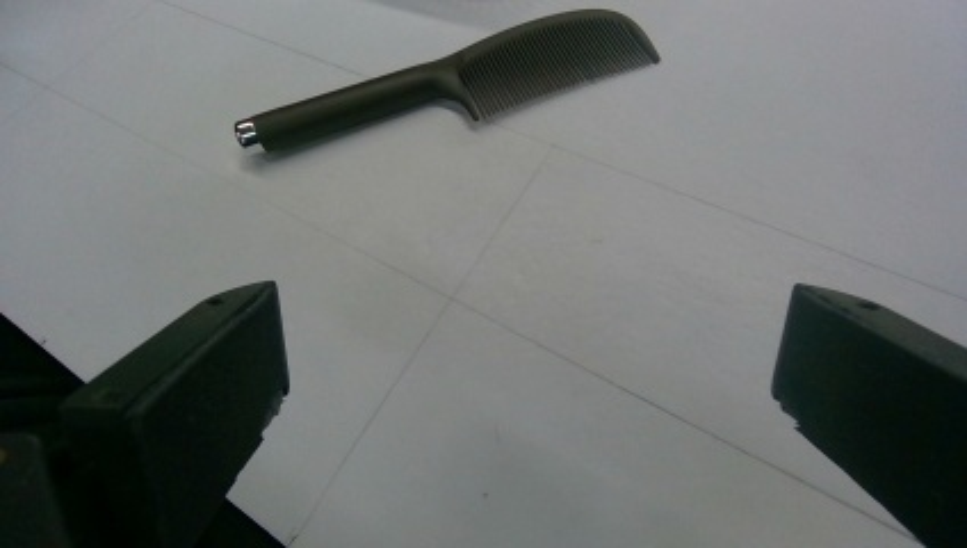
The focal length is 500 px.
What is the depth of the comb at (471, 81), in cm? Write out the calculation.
Real size ≈ 20.6 cm
Edges: (264, 150), (637, 27)
Apparent size = sqrt((637 - 264)^2 + (150 - 27)^2) = 393 px
Depth = focal length * real size / apparent size = 500 * 20.6 / 393 = 26.2 cm
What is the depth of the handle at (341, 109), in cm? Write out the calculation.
Real size ≈ 11.0 cm
Edges: (239, 136), (453, 80)
Apparent size = sqrt((453 - 239)^2 + (136 - 80)^2) = 221 px
Depth = focal length * real size / apparent size = 500 * 11.0 / 221 = 24.9 cm
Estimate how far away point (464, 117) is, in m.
0.256
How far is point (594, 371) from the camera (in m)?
0.191
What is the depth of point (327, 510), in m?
0.179
